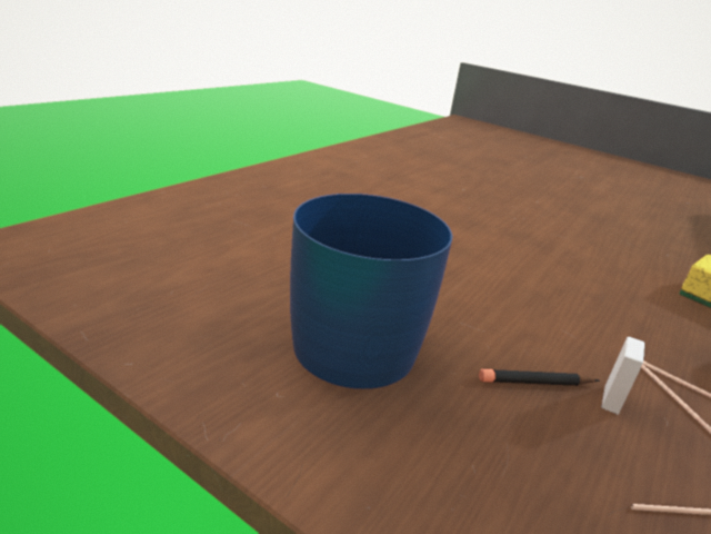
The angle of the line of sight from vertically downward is 62°.
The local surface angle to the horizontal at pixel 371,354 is 85°.
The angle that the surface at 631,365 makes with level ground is 89°.
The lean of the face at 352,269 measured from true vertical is 0°.
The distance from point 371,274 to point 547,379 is 19.3 centimetres.
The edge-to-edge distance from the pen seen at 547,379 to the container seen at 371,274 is 5.3 centimetres.
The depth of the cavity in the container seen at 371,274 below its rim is 11.5 centimetres.
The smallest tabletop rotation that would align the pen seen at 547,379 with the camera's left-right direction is 5°.
